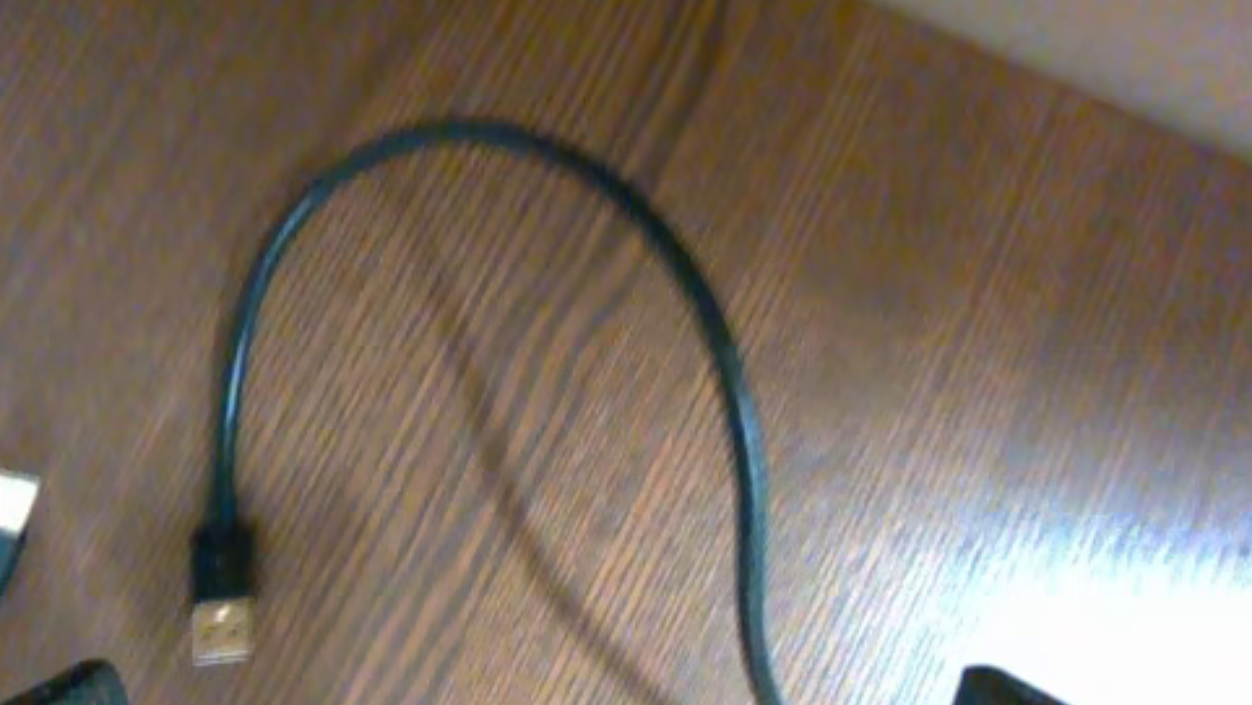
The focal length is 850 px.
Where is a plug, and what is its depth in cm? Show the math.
Position in the image: (222, 545)
Opposite edges: (222, 526), (222, 662)
Size in pixels = 662 - 526 = 136 px
True size ≈ 3.3 cm
Distance from the camera = focal length × true size / size in pixels = 850 × 3.3 / 136 = 20.6 cm
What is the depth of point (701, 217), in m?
0.225
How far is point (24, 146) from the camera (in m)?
0.232
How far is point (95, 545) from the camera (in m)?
0.214
